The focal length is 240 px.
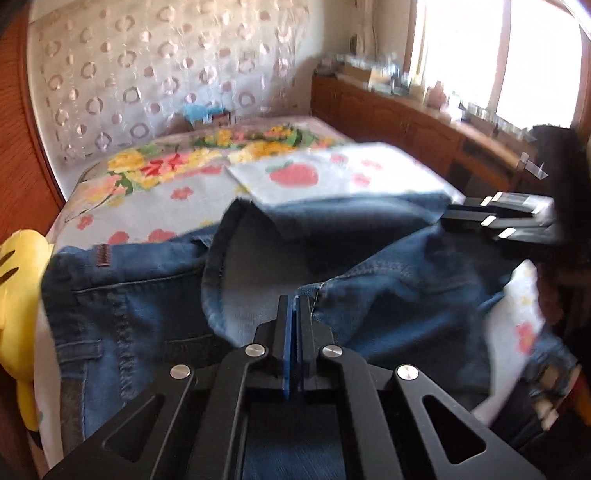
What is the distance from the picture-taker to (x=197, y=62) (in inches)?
54.01

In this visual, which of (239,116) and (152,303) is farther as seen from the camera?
(239,116)

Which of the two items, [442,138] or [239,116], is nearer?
[442,138]

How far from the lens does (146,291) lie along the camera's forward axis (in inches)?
5.89

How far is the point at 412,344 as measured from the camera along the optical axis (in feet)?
0.436

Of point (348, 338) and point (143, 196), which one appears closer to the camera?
point (348, 338)

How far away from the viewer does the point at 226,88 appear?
1.638 metres

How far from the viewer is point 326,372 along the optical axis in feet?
0.235

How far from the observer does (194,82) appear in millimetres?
1481

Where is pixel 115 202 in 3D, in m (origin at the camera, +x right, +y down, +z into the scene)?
(-0.288, -0.062, 0.305)

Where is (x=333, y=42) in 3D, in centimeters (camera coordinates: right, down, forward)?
(35.3, -186.7, 168.7)

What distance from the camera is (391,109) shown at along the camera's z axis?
134.2 centimetres

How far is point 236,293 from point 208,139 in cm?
121.1

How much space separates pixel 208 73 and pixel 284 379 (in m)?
2.081

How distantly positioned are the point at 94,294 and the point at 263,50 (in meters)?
2.112

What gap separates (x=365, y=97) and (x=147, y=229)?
68.48 inches

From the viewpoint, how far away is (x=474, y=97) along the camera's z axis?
1.095 metres

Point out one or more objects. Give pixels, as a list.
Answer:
- yellow plush toy (11, 296)
